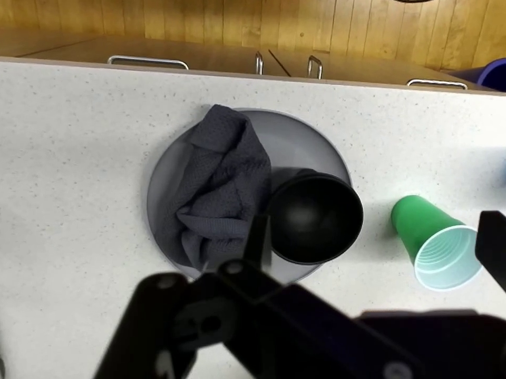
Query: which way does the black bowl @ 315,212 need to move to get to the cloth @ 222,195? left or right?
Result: left
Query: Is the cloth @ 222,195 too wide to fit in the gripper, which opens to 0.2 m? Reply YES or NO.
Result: NO
